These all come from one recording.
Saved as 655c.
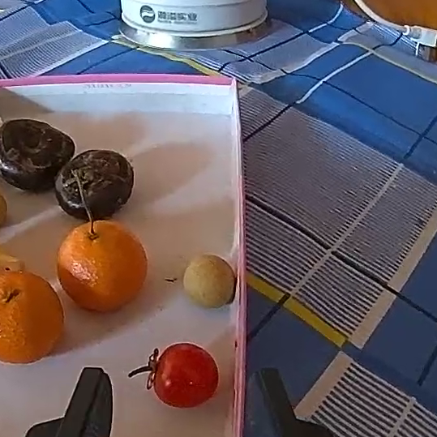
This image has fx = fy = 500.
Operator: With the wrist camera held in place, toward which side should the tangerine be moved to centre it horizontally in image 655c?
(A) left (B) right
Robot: B
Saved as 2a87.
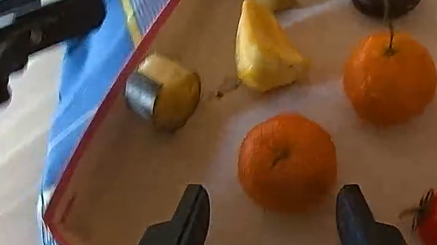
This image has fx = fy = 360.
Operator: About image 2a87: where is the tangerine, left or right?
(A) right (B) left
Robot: A
